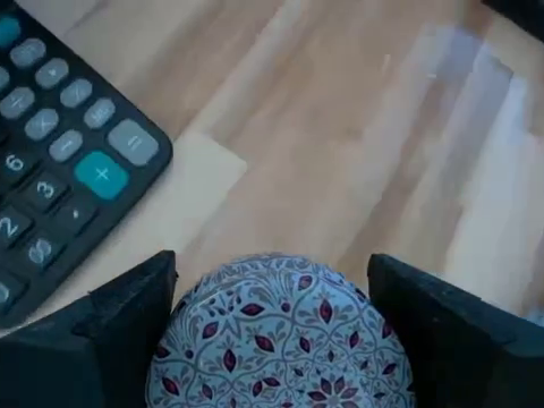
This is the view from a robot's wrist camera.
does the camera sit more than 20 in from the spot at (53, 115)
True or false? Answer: false
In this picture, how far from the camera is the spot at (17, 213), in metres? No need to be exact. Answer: Somewhere near 0.15 m.
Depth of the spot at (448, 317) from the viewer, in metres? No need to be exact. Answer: Somewhere near 0.07 m.
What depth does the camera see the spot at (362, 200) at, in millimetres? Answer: I'd estimate 219 mm.
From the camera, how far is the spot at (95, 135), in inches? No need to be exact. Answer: Looks like 7 in.
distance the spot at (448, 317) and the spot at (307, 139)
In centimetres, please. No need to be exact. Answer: Just about 16 cm.
